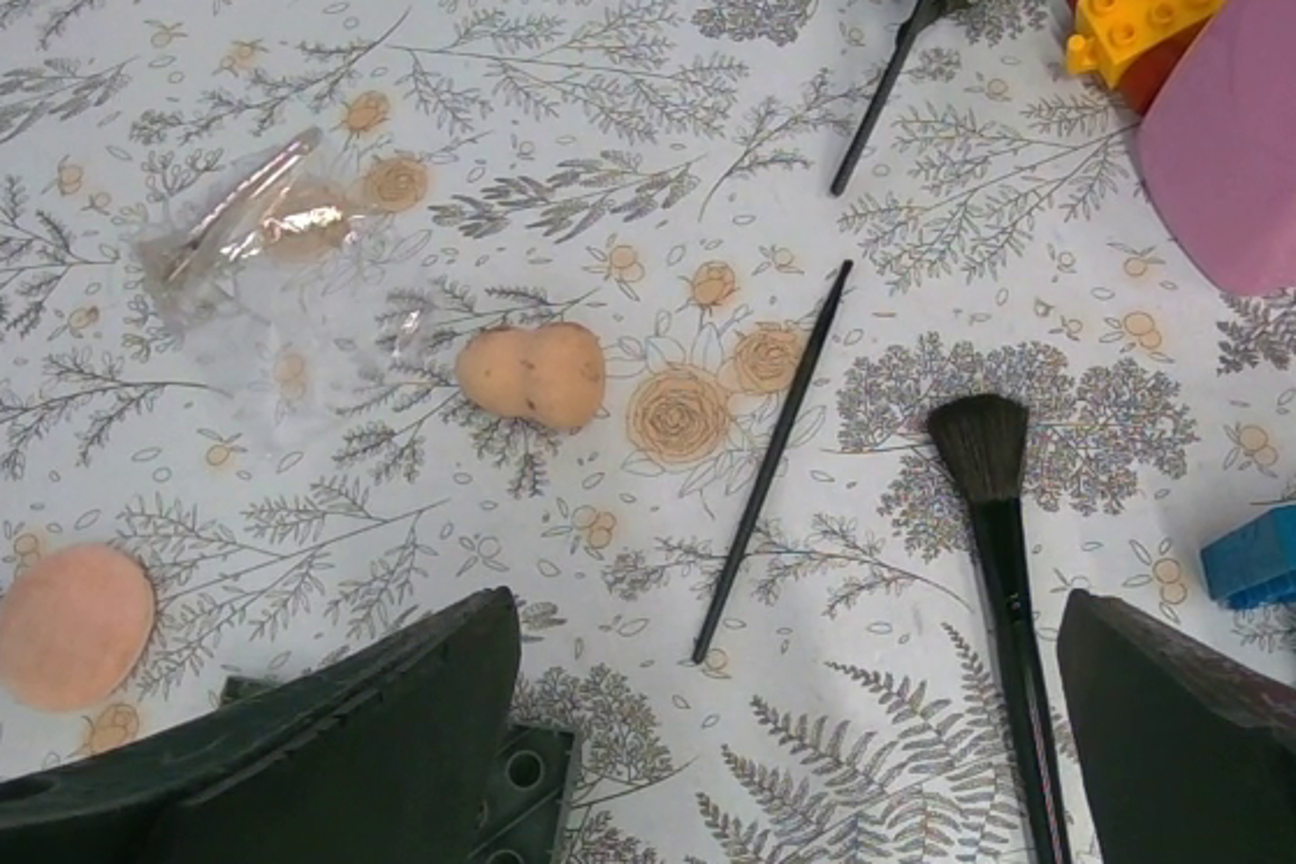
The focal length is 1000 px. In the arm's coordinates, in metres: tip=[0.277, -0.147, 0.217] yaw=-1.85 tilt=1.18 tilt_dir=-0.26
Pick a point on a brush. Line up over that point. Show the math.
Brush: pixel (977, 425)
Spot straight below the gripper: (808, 725)
Gap right in the image ≈ 0.060 m
Gap up in the image ≈ 0.103 m
Image right, in the arm's axes = (cos(yaw), sin(yaw)) = (cos(-1.85), sin(-1.85)) = (-0.276, -0.961)
Image up, in the arm's axes = (-sin(yaw), cos(yaw)) = (0.961, -0.276)
Move = gap right * image right + gap up * image up = 0.060 * (-0.276, -0.961) + 0.103 * (0.961, -0.276) = (0.082, -0.086) m
New position = tip + move = (0.277, -0.147) + (0.082, -0.086) = (0.359, -0.233) m
Length of the move = sqrt(0.082^2 + (-0.086)^2) = 0.119 m
Lined up before the move (within 0.02 m)? 0.119 >= 0.02, so no
